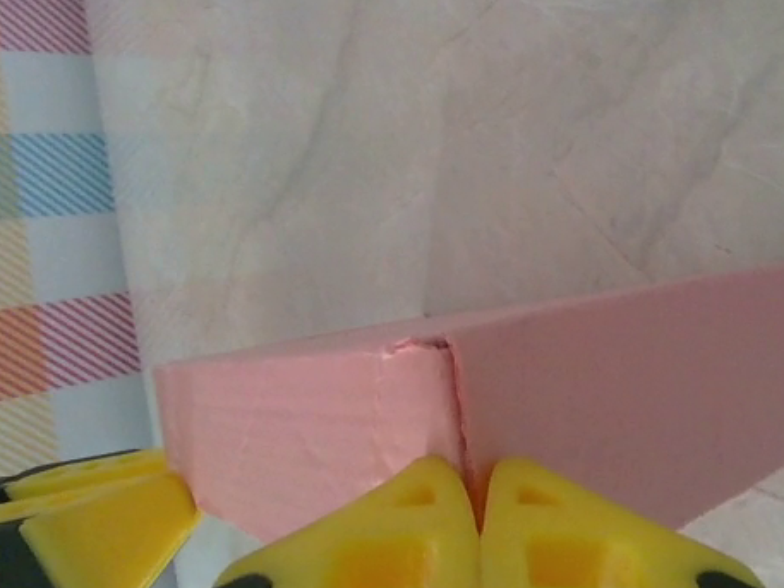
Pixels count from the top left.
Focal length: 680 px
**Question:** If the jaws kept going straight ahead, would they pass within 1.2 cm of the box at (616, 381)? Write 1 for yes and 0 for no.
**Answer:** 0

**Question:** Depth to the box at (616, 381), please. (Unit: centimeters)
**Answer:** Roughly 10.7 cm.

